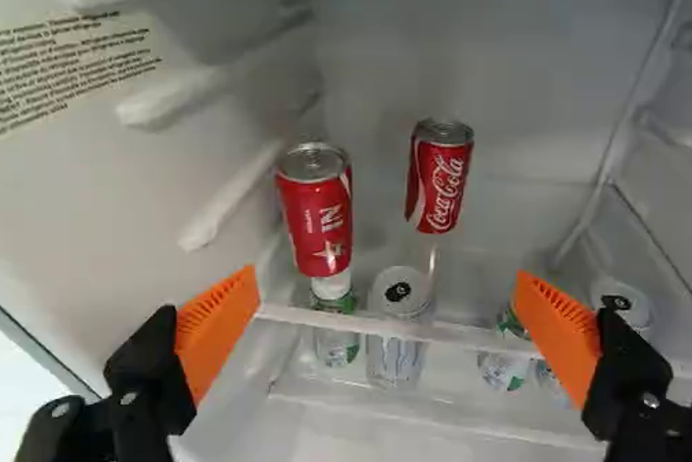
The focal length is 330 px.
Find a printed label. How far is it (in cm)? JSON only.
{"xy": [54, 74], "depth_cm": 12.0}
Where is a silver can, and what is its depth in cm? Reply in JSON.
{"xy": [393, 363], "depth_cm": 32.7}
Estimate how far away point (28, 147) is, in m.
0.115
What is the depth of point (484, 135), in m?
0.425
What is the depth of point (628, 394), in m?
0.106
